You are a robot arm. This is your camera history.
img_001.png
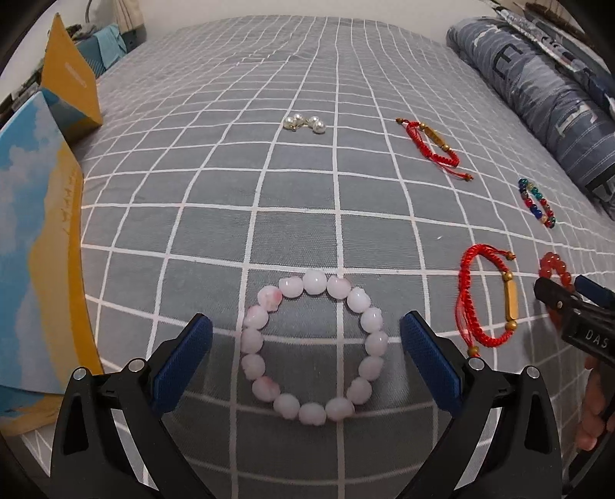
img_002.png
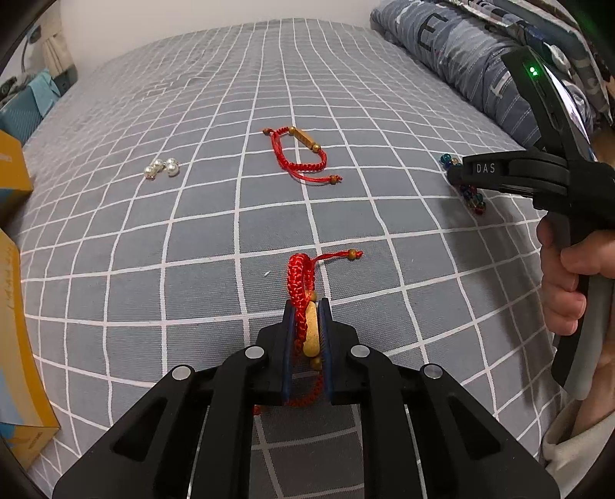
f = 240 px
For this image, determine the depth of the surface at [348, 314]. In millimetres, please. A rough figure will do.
126
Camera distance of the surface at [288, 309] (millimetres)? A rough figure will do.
104
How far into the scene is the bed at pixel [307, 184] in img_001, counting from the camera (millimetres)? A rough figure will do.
151
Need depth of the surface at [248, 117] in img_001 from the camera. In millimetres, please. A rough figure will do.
203
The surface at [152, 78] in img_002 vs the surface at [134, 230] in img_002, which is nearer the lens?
surface at [134, 230] in img_002
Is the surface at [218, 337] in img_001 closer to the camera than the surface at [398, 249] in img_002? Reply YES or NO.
YES.
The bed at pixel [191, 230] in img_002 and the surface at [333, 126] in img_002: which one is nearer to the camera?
bed at pixel [191, 230] in img_002
